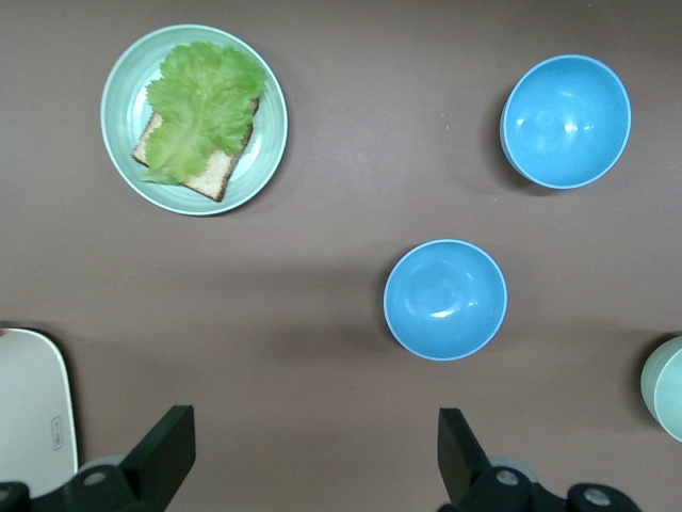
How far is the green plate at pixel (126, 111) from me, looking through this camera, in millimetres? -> 455 mm
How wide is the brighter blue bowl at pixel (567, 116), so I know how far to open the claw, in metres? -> 0.130 m
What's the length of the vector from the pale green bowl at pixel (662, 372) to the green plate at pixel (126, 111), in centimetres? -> 68.5 cm
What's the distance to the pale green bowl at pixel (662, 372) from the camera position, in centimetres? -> 48.2 cm
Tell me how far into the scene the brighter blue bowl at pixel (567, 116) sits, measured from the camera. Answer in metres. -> 0.459 m
